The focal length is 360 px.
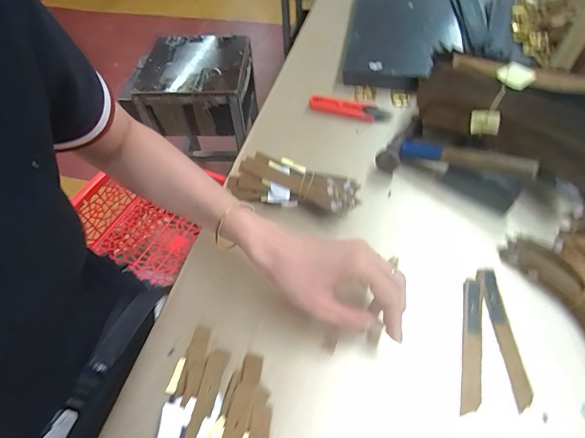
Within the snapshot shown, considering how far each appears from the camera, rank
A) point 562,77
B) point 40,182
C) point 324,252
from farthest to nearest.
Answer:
point 562,77
point 324,252
point 40,182

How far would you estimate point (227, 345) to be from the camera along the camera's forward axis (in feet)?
1.099

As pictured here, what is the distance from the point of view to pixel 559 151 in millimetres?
380

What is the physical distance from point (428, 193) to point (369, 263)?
18.2 cm

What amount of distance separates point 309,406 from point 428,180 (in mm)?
289

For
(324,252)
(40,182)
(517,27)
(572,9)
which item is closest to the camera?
(40,182)

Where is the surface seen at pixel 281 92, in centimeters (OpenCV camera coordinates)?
(-1.7, -19.0, 53.6)

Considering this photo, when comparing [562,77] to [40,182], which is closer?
[40,182]

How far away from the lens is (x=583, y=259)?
0.358 m

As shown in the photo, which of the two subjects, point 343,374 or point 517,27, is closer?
point 343,374

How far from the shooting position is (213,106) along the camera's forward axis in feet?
3.153

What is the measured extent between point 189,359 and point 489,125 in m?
0.404

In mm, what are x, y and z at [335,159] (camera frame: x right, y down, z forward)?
(62, -86, 517)

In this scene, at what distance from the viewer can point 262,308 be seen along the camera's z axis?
35.5 centimetres

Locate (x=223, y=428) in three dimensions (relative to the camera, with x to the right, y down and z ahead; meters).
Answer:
(-0.054, 0.165, 0.276)

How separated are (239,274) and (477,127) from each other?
12.59 inches

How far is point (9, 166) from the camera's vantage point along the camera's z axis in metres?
0.191

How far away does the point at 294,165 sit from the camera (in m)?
0.415

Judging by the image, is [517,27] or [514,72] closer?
[514,72]

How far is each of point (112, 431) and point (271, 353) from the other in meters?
0.147

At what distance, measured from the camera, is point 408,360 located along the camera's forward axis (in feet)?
1.097

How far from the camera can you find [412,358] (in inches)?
13.16

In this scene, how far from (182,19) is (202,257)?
239.7 centimetres
